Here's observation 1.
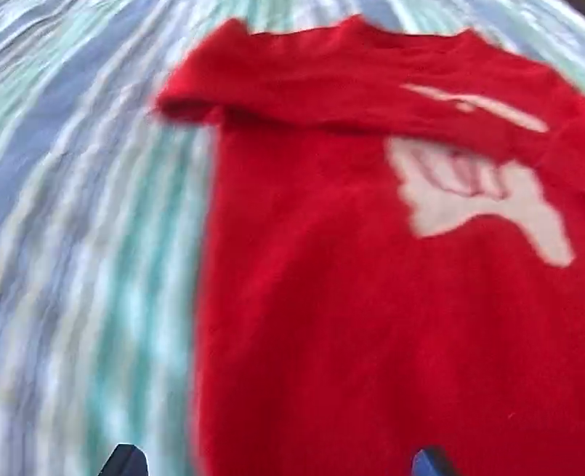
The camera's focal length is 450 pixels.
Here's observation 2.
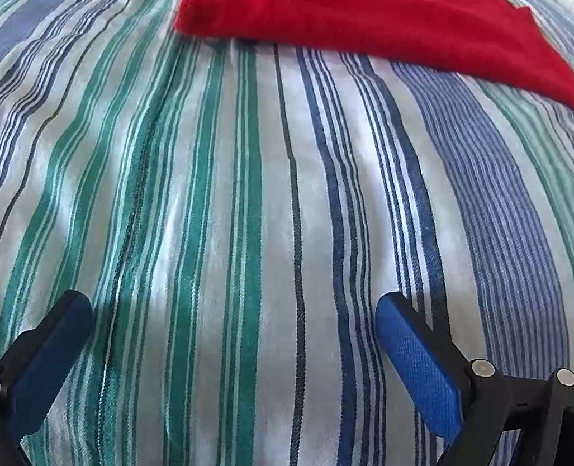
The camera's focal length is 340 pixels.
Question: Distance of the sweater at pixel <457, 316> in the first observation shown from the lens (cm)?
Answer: about 19.5 centimetres

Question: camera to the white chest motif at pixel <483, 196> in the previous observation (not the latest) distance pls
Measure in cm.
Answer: about 25.5 centimetres

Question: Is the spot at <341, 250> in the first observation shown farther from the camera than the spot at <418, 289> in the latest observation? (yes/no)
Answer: yes

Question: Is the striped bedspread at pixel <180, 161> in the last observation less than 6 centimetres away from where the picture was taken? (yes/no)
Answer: no

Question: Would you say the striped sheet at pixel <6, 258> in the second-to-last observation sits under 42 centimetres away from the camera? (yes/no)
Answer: yes

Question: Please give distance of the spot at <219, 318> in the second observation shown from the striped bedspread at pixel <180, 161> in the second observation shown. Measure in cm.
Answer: about 6.6 centimetres

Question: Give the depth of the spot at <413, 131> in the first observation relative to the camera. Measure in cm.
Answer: about 29.1 centimetres

